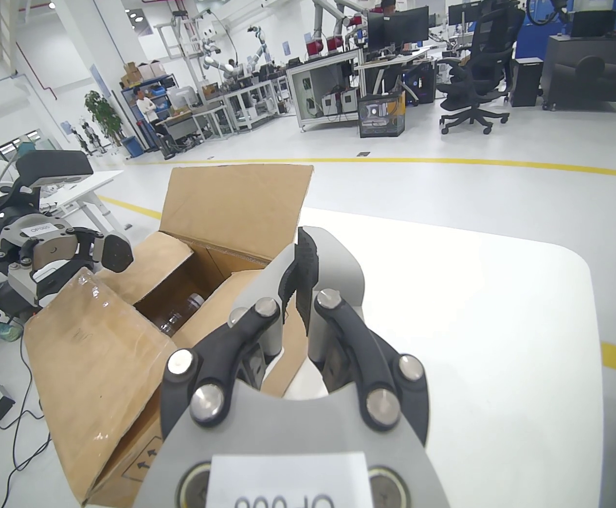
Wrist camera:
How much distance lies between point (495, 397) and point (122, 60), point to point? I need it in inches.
Measured point to point, point (495, 397) and point (122, 60) are 240 in apart.
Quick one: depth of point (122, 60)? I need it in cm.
Looking through the camera, point (122, 60) is about 360 cm away.
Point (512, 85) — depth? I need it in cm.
The estimated depth of point (512, 85) from the camera is 205 cm.
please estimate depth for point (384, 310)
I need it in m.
From where the picture was taken, point (384, 310) is about 0.36 m away.
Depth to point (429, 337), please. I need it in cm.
Seen from the camera, point (429, 337) lies at a depth of 32 cm.
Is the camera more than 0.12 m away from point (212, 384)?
No.
